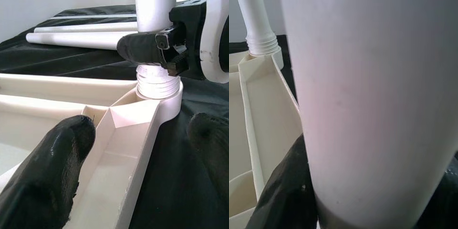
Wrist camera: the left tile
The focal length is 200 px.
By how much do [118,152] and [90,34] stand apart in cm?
30.9

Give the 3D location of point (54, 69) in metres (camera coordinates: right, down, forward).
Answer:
(-0.127, -0.096, 0.417)

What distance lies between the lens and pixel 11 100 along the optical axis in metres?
0.290

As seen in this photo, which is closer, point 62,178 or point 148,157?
point 62,178

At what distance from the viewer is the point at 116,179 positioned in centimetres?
19.2

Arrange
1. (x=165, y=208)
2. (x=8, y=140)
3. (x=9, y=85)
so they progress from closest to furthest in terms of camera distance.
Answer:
(x=165, y=208) < (x=8, y=140) < (x=9, y=85)

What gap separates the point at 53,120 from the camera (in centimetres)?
26.7

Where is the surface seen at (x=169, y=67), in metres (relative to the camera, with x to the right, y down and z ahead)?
(0.043, -0.037, 0.150)

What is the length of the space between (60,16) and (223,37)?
0.816m

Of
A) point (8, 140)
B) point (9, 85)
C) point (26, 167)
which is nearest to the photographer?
point (26, 167)

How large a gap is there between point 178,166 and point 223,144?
13.9 cm

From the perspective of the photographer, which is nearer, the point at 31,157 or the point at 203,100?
the point at 31,157

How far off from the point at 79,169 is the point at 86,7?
96.9cm

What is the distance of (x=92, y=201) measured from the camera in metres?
0.181

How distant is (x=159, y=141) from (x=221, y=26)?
0.142 meters

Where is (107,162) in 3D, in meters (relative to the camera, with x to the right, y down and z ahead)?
(-0.008, 0.051, 0.209)

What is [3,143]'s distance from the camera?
0.262m

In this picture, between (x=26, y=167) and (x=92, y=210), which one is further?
(x=92, y=210)

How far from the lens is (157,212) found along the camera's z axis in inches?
6.79

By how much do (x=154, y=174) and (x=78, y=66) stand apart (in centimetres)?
28.9

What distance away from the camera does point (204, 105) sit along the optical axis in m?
0.261

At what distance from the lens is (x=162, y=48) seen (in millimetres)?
140

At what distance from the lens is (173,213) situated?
16.9cm
